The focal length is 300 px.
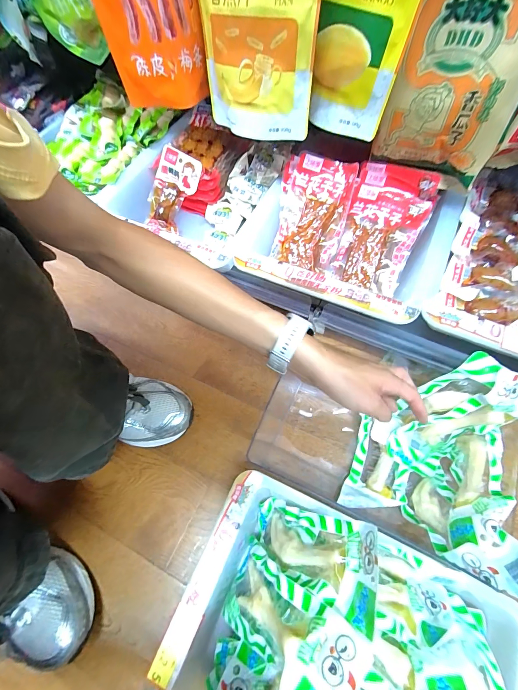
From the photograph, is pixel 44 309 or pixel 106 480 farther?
pixel 106 480

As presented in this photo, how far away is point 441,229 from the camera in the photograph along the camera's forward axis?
1.390 feet

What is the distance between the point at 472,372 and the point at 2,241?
42.1 centimetres

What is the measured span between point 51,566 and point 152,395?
0.239 metres

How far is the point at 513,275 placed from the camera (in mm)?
392

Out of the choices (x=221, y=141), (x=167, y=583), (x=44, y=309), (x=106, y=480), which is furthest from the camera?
(x=221, y=141)

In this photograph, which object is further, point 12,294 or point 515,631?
point 515,631

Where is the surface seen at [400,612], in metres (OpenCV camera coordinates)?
(0.142, 0.268, 0.303)

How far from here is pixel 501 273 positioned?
0.407 metres

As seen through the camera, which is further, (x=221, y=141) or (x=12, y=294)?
(x=221, y=141)

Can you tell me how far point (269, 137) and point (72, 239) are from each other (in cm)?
26.9

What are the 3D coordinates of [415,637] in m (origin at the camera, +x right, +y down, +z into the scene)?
(0.148, 0.277, 0.286)

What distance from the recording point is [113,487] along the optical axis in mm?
460

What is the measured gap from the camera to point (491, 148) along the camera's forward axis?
33.6cm

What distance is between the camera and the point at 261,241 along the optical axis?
1.652ft

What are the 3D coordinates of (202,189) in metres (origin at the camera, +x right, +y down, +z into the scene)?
(-0.094, -0.259, 0.501)

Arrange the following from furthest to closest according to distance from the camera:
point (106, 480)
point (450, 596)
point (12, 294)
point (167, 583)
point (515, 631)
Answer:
1. point (106, 480)
2. point (167, 583)
3. point (450, 596)
4. point (515, 631)
5. point (12, 294)

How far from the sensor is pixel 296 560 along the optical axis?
1.101ft

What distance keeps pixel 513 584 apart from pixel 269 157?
60.0 cm

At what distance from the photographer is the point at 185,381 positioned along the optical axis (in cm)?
53.0

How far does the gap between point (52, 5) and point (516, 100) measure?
2.064 ft

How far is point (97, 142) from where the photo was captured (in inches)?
21.26

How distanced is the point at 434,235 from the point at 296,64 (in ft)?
0.880
